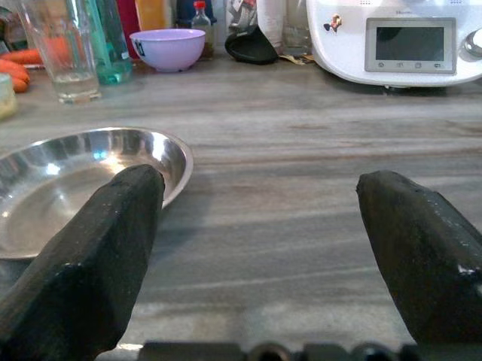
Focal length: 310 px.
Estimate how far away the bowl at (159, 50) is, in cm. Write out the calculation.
Real span ≈ 11.8 cm
Edges: (135, 50), (202, 50)
Span in pixels = 202 - 135 = 67 px
Distance = focal length · real span / span in pixels = 310 · 11.8 / 67 = 54.6 cm
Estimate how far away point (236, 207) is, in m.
0.21
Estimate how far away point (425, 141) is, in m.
0.29
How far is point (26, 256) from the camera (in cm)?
14.2
